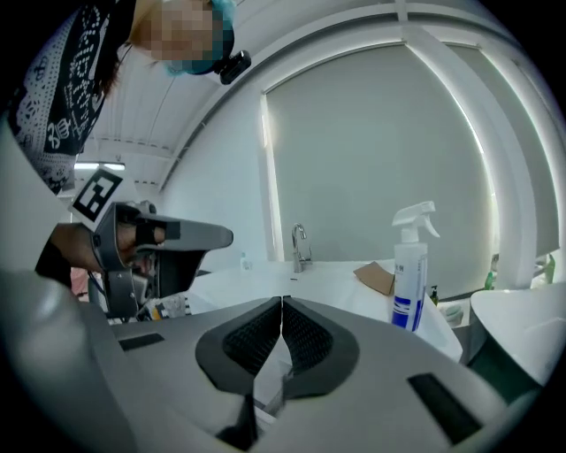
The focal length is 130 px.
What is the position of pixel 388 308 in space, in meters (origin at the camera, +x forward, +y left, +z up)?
(0.270, -0.280, -0.207)

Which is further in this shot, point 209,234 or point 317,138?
point 317,138

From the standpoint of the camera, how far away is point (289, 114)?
916 millimetres

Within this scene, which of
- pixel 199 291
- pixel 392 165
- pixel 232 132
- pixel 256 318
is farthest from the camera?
pixel 232 132

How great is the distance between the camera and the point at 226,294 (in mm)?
466

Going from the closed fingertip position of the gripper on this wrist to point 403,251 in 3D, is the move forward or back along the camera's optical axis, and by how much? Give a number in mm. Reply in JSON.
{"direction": "forward", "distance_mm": 76}

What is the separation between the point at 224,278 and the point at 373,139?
1.223 meters

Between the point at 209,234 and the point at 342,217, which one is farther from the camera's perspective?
the point at 342,217

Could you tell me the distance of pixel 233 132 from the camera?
3.568 feet

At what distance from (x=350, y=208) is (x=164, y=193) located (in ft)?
12.753

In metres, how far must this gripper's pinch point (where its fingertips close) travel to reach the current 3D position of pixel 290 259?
0.892

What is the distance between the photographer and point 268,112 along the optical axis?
102.9cm

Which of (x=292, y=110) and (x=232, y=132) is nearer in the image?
(x=292, y=110)

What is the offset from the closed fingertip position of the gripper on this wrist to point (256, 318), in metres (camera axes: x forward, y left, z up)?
(-0.035, 0.010, 0.000)

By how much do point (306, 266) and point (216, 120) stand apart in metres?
1.974

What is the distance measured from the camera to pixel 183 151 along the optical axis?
1797mm

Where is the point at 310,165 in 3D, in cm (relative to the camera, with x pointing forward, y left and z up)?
(86.0, -18.4, 46.8)

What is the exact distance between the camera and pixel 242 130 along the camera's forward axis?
3.331ft

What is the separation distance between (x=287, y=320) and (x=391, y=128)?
1.076 metres

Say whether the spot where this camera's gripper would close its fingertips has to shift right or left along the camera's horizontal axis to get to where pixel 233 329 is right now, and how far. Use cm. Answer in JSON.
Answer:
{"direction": "left", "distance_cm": 1.9}

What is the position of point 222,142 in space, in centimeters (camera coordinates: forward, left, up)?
(117.8, 66.9, 96.2)

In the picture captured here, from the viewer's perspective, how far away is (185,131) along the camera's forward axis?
1492 millimetres

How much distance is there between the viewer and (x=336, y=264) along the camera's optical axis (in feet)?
2.076

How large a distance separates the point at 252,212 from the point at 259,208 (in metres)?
0.074

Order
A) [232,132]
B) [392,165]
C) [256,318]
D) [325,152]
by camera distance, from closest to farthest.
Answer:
[256,318] < [392,165] < [325,152] < [232,132]

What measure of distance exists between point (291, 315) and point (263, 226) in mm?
838

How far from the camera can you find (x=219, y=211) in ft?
3.875
